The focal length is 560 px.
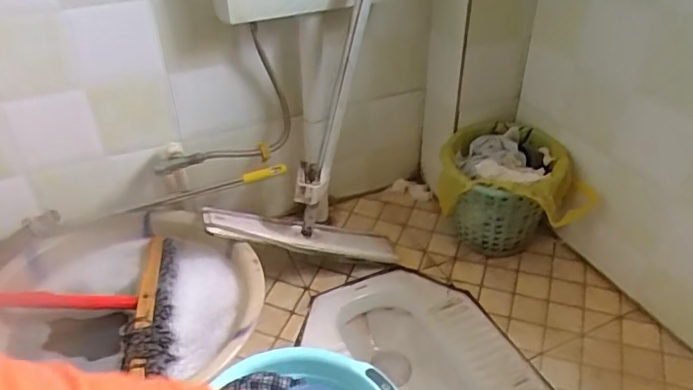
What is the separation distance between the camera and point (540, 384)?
3.423 ft

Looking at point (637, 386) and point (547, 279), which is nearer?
point (637, 386)

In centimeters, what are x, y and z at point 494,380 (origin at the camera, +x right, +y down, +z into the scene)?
(28.0, 35.0, 105.0)

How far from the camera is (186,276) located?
1.121 metres

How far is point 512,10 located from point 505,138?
28.8 cm

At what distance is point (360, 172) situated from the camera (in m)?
1.465

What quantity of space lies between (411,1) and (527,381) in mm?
832

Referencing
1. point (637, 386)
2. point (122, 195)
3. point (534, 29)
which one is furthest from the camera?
point (534, 29)

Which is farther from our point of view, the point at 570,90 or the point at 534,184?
the point at 570,90

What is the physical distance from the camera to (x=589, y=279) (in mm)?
1256

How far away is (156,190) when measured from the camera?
3.810 ft

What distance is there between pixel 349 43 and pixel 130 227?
2.009ft

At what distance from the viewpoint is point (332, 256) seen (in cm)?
123.9

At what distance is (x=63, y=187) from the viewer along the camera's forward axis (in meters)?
1.137

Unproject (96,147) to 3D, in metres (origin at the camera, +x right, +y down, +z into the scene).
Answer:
(-0.489, -0.092, 1.086)

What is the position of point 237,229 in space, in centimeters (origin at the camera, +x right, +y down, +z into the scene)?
(-22.5, 7.2, 115.2)

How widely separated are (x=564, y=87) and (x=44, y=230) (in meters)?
1.210

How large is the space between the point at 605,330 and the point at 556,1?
2.333 feet

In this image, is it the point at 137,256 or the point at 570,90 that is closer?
the point at 137,256

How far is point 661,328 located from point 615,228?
231 millimetres

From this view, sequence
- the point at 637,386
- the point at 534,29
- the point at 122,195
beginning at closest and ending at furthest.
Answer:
1. the point at 637,386
2. the point at 122,195
3. the point at 534,29

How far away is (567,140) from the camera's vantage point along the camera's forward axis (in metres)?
1.396

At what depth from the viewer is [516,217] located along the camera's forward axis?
123.2cm
